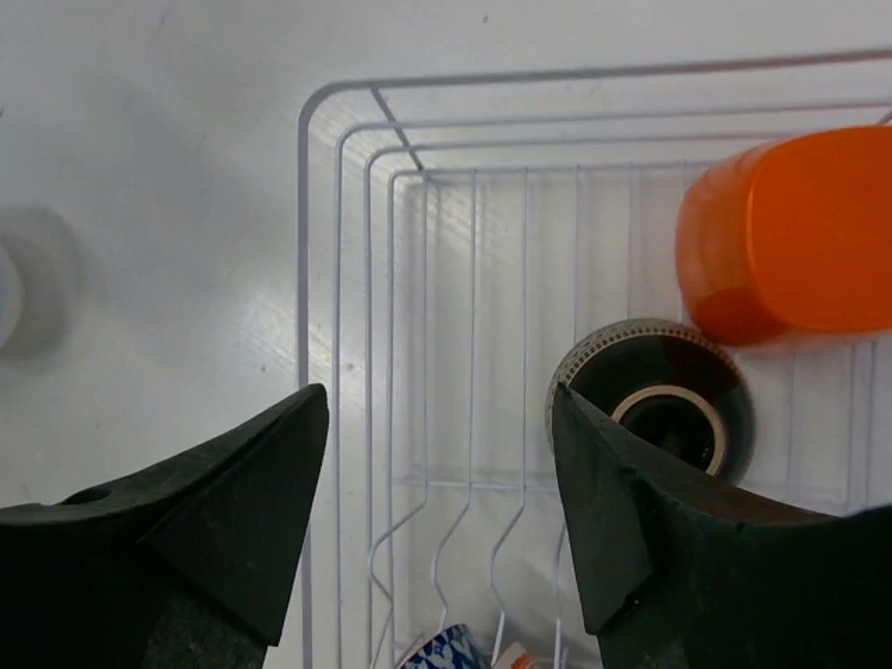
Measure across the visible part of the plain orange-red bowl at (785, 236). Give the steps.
Physical size: about 8.8 cm
Opposite edges: (783, 141), (783, 343)
Size in pixels = 343 - 141 = 202 px
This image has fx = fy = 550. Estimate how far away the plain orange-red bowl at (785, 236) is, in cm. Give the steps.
Distance from the camera = focal length * physical size / size in pixels = 550 * 8.8 / 202 = 24.0 cm
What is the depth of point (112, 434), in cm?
40.2
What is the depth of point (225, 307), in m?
0.381
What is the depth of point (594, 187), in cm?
33.6
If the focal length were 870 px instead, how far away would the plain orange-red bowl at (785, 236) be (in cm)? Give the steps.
Distance from the camera = focal length * physical size / size in pixels = 870 * 8.8 / 202 = 37.9 cm
